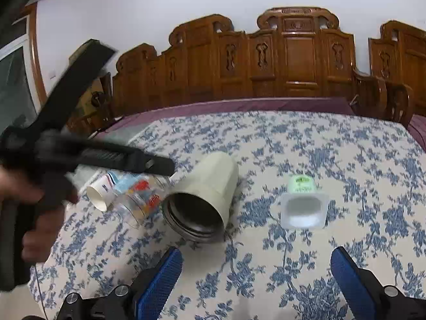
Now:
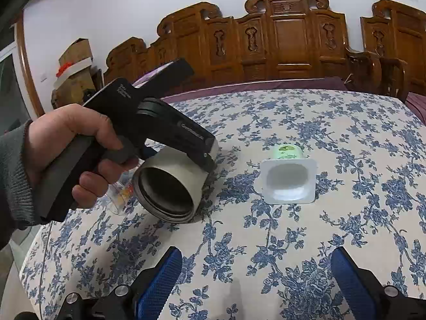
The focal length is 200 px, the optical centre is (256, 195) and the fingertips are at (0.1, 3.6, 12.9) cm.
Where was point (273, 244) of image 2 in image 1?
[289, 265]
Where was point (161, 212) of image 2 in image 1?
[187, 232]
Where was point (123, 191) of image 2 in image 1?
[143, 206]
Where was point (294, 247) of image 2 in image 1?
[307, 268]
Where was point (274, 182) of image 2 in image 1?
[291, 210]
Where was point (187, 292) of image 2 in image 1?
[212, 306]
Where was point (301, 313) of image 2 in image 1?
out of view
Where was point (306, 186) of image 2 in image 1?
[318, 215]
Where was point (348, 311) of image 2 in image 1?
out of view
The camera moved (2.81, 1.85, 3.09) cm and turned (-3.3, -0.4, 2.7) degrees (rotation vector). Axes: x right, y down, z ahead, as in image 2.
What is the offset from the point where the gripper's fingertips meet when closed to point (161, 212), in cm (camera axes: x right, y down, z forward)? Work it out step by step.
In image 1: (187, 232)
Lens distortion: too large to triangulate
Depth by eye ~ 24.6 cm
Right of the camera ~ -12.8 cm
Down from the camera ~ 2.3 cm
From the fingertips = (right, down, depth) - fingertips = (-12.8, 2.3, 24.6) - (0.1, 3.6, 12.9) = (-12.9, -1.3, 11.7) cm
Between the fingers? no
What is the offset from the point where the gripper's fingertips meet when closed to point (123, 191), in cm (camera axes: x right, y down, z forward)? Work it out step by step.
In image 1: (143, 206)
Lens distortion: too large to triangulate
Depth by eye ~ 26.9 cm
Right of the camera ~ -21.3 cm
Down from the camera ~ -0.7 cm
From the fingertips = (right, down, depth) - fingertips = (-21.3, -0.7, 26.9) - (0.1, 3.6, 12.9) = (-21.4, -4.3, 14.0) cm
Between the fingers? no
